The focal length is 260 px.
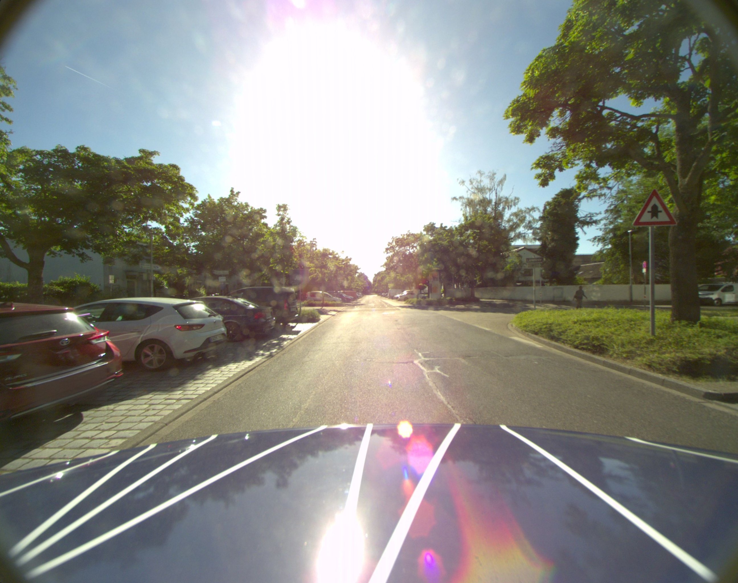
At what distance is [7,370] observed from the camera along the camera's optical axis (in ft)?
8.53

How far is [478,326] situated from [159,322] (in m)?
10.9

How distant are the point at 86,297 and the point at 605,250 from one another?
149ft

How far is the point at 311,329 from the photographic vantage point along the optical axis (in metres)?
11.7

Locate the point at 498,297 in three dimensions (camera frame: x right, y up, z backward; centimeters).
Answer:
(1582, -39, -3210)

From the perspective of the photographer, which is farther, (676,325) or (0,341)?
(676,325)

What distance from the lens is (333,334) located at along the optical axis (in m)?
10.2

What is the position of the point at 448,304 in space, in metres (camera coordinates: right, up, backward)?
(8.11, -1.06, -26.95)

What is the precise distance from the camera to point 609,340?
19.1 feet

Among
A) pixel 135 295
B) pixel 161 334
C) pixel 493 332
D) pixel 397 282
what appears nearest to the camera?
pixel 161 334

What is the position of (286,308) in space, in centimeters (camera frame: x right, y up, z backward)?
(-357, -61, -1107)

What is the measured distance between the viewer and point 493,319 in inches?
539

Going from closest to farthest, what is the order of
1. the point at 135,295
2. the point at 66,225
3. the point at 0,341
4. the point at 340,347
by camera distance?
1. the point at 0,341
2. the point at 340,347
3. the point at 66,225
4. the point at 135,295

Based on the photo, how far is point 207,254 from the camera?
2311 cm

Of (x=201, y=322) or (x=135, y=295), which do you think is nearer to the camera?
(x=201, y=322)

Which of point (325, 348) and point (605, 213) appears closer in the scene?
point (325, 348)

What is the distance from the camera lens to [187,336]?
5253 mm

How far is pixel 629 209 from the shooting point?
1687 centimetres

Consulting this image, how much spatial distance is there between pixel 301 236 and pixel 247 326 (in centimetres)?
701

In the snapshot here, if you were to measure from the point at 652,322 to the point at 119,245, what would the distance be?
22689 millimetres

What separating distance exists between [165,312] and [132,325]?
572 mm

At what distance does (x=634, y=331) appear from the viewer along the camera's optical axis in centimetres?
612

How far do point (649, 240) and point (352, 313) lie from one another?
32.1 m
